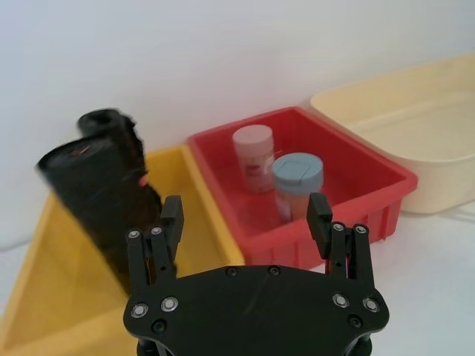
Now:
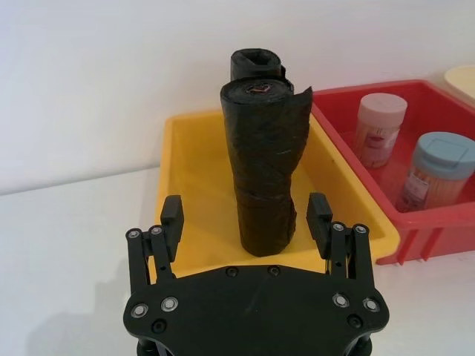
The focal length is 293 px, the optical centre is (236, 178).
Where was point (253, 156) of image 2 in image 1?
[87, 213]
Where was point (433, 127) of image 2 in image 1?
[309, 147]
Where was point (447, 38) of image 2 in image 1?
[308, 69]
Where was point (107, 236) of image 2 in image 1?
out of view
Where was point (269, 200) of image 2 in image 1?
[124, 250]
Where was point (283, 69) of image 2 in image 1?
[131, 124]
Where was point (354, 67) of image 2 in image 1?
[230, 105]
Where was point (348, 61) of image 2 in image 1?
[223, 101]
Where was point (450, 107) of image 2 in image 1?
[315, 128]
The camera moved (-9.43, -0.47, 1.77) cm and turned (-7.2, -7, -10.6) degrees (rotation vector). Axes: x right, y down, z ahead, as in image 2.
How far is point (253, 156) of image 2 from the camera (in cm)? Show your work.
Same point in image 1: (87, 213)
Lens distortion: small
Without the rotation = (87, 213) rotated by (7.2, 7, 10.6) degrees = (129, 152)
Disparity in x = 129 - 253 = -124 px
Pixels from centre = 129 - 236 = -107 px
Depth = (focal length × move right - pixels from centre × move ahead) / disparity = (293 × (-9.43) - (-107) × 1.77) / (-124) = (-2762.99 - (-189.39)) / (-124) = -2573.6 / (-124) = 20.8 cm
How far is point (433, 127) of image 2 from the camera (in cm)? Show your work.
Same point in image 1: (309, 147)
Lens distortion: small
Without the rotation = (309, 147) rotated by (7.2, 7, 10.6) degrees = (358, 126)
Disparity in x = 358 - 433 = -75 px
Pixels from centre = 358 - 236 = 122 px
Depth = (focal length × move right - pixels from centre × move ahead) / disparity = (293 × (-9.43) - 122 × 1.77) / (-75) = (-2762.99 - 215.94) / (-75) = -2978.93 / (-75) = 39.7 cm
